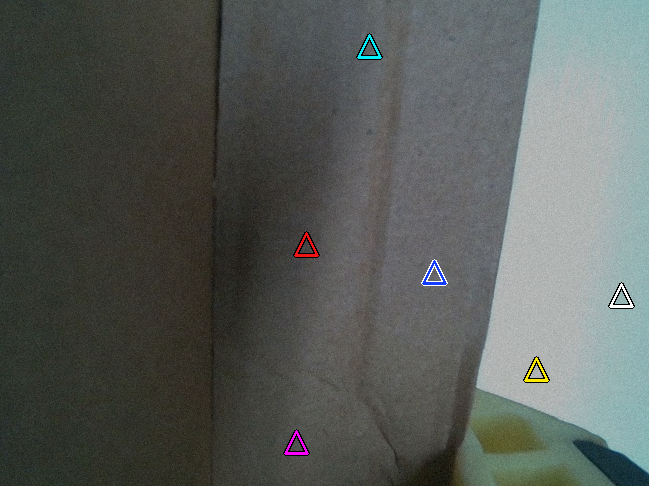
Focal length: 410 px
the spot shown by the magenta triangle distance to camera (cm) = 6.7
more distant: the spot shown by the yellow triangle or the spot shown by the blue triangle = spot shown by the yellow triangle
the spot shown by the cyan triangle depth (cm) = 5.6
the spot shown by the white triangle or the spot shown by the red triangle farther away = spot shown by the white triangle
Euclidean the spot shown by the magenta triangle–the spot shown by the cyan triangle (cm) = 6.2
